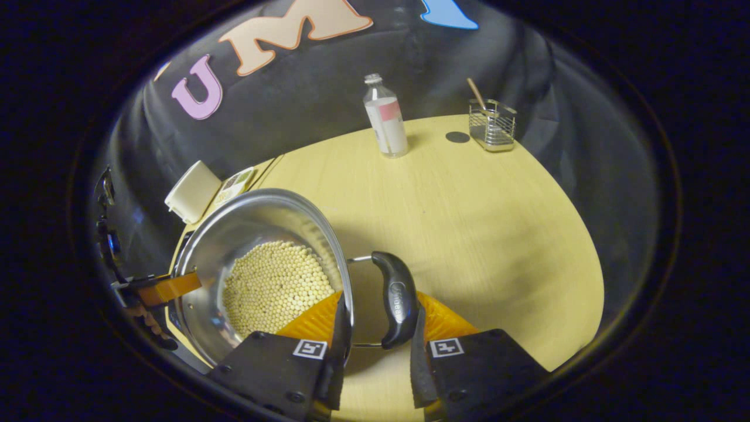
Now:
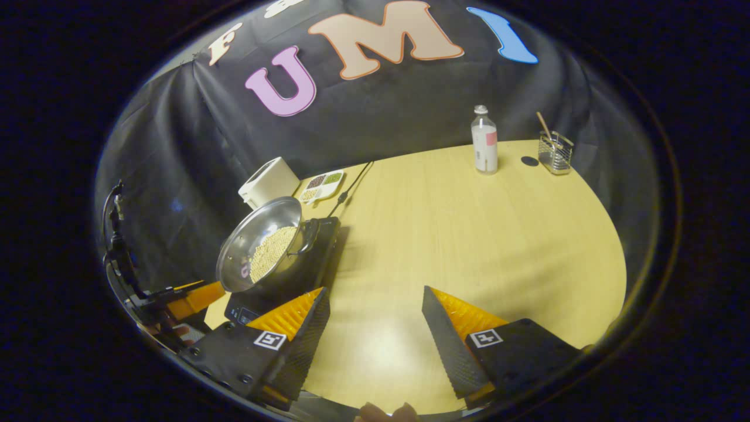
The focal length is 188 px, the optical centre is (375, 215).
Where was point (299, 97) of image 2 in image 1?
[210, 99]
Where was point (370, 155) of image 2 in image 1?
[282, 147]
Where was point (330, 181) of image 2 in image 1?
[240, 181]
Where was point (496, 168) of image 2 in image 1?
[406, 148]
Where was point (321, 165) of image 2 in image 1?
[240, 163]
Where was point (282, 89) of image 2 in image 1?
[196, 94]
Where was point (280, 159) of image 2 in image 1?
[199, 162]
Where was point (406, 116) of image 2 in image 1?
[308, 102]
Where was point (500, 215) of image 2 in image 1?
[396, 211]
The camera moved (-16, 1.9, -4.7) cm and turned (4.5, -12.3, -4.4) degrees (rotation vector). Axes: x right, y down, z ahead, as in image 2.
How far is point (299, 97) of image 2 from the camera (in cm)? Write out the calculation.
Same point in image 1: (210, 99)
Lens distortion: too large to triangulate
Depth ≈ 47.6 cm
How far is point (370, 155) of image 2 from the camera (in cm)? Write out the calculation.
Same point in image 1: (282, 147)
Lens distortion: too large to triangulate
Depth ≈ 65.1 cm
